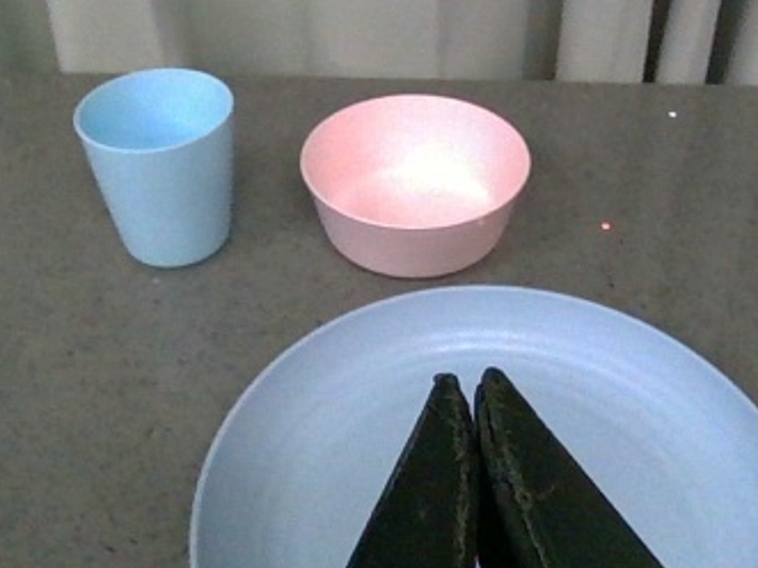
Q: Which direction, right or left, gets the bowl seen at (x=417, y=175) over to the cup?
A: left
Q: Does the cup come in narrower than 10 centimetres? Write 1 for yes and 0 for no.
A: 1
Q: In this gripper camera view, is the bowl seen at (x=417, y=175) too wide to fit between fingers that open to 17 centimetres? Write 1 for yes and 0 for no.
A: 0
